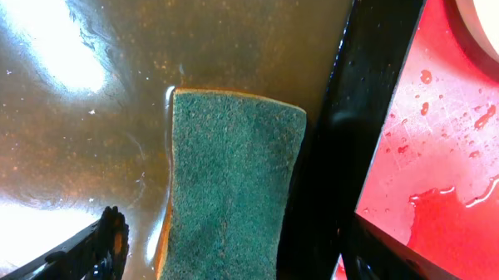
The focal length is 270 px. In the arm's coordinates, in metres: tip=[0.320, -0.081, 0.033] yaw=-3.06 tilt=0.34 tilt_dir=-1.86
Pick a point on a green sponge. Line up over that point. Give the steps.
Green sponge: pixel (233, 180)
Where the gripper would land: (227, 212)
Error right in the image: about 0.002 m
Error up in the image: about 0.014 m
Image right, in the arm's axes = (cos(yaw), sin(yaw)) = (cos(-3.06), sin(-3.06)) = (-0.997, -0.082)
Image up, in the arm's axes = (-sin(yaw), cos(yaw)) = (0.082, -0.997)
Move = error right * image right + error up * image up = 0.002 * (-0.997, -0.082) + 0.014 * (0.082, -0.997) = (-0.001, -0.014) m
New position = tip + move = (0.320, -0.081) + (-0.001, -0.014) = (0.319, -0.095) m
Length of the move = sqrt((-0.001)^2 + (-0.014)^2) = 0.014 m
Already lined up (within 0.02 m)? 0.014 < 0.02, so yes
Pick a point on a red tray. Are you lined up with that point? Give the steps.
Red tray: pixel (457, 148)
Where the gripper would land: (227, 212)
Error right in the image: about 0.135 m
Error up in the image: about 0.017 m
Image right, in the arm's axes = (cos(yaw), sin(yaw)) = (cos(-3.06), sin(-3.06)) = (-0.997, -0.082)
Image up, in the arm's axes = (-sin(yaw), cos(yaw)) = (0.082, -0.997)
Move = error right * image right + error up * image up = 0.135 * (-0.997, -0.082) + 0.017 * (0.082, -0.997) = (-0.133, -0.028) m
New position = tip + move = (0.320, -0.081) + (-0.133, -0.028) = (0.187, -0.109) m
Length of the move = sqrt((-0.133)^2 + (-0.028)^2) = 0.136 m
Lined up (within 0.02 m)? 0.136 >= 0.02, so no
